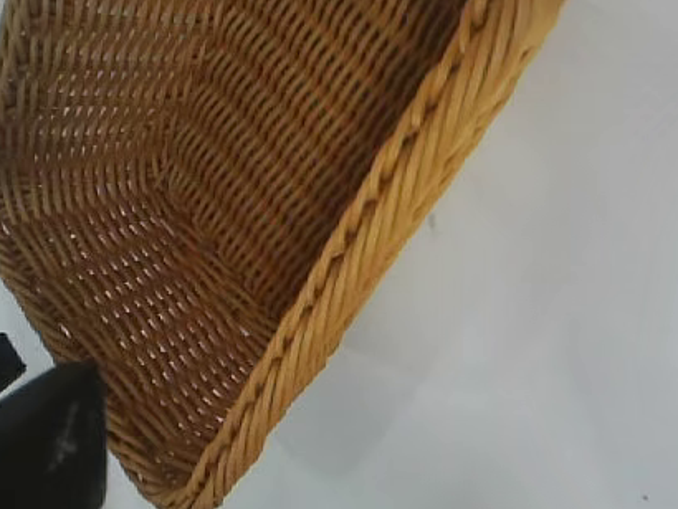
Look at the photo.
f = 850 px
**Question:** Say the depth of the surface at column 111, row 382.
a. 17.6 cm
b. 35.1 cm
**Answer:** b.

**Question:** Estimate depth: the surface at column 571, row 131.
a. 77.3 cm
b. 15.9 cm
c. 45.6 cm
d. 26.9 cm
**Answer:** d.

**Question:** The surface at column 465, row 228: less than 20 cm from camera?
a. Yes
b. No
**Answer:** b.

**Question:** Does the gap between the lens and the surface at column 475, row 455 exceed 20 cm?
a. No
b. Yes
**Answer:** b.

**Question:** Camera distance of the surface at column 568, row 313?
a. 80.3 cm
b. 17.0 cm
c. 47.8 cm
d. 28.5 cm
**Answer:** d.

